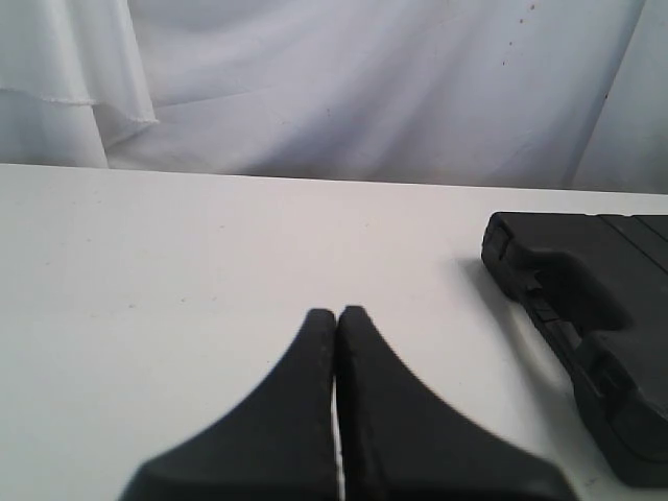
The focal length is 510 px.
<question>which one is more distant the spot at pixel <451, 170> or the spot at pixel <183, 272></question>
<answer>The spot at pixel <451, 170></answer>
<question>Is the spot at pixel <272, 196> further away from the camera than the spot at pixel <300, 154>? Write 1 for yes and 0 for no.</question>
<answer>0</answer>
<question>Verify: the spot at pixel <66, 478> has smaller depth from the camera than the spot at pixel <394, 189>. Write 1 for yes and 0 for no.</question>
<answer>1</answer>
